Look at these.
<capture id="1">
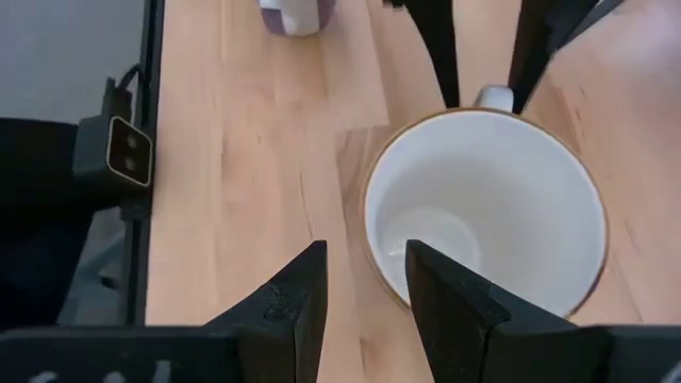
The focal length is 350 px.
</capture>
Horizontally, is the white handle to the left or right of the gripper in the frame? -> right
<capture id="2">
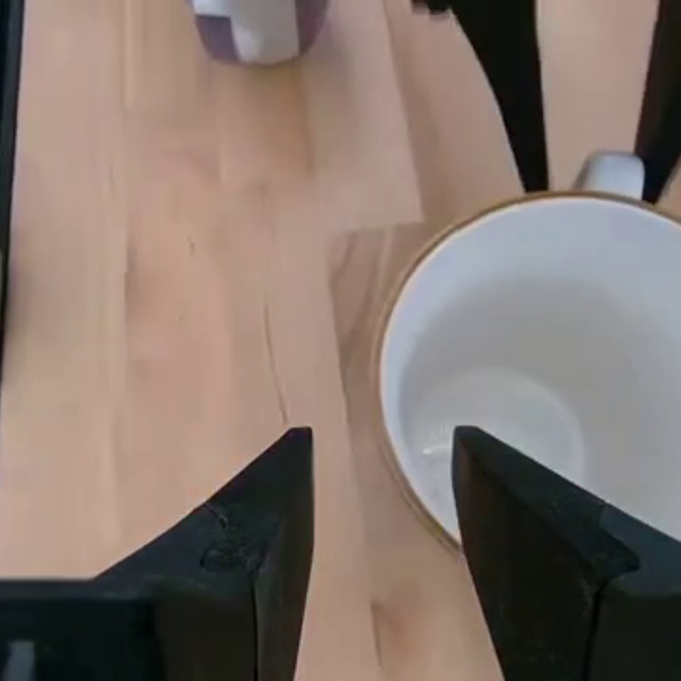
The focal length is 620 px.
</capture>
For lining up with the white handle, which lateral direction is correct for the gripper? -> right
